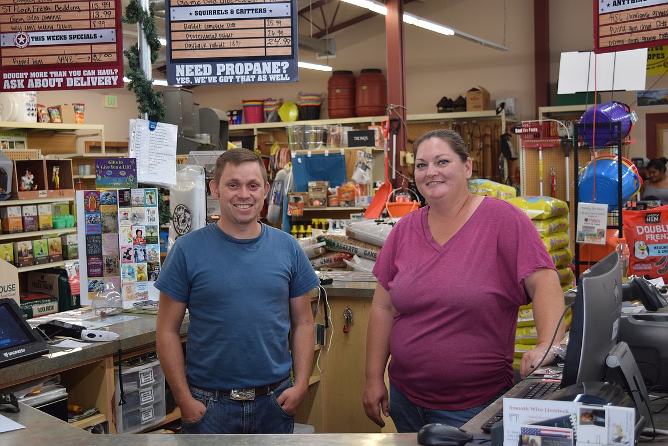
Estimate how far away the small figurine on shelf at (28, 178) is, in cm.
709.4
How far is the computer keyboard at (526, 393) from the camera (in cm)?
188.0
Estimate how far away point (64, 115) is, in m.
9.070
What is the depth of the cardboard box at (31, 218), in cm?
707.0
